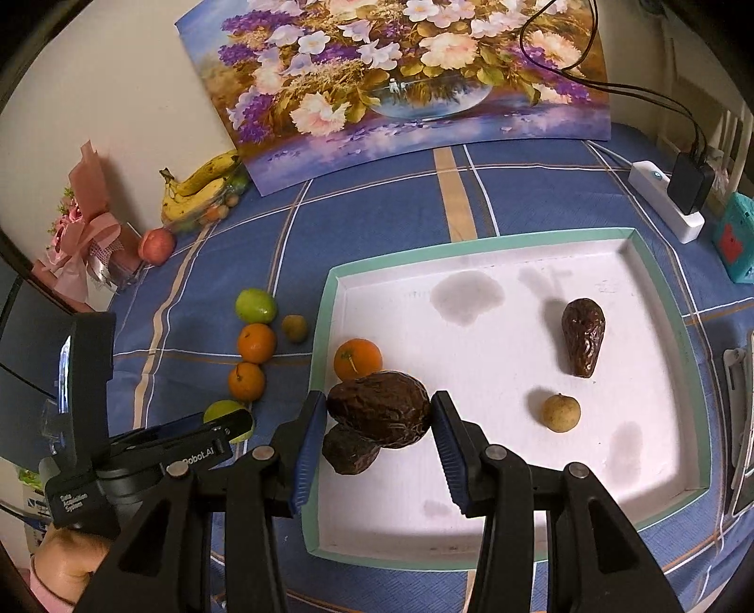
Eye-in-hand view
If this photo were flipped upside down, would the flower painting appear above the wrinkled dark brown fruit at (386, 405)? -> No.
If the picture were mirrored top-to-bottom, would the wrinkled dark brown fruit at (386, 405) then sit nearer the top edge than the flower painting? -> Yes.
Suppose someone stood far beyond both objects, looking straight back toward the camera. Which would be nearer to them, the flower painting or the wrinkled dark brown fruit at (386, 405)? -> The flower painting.
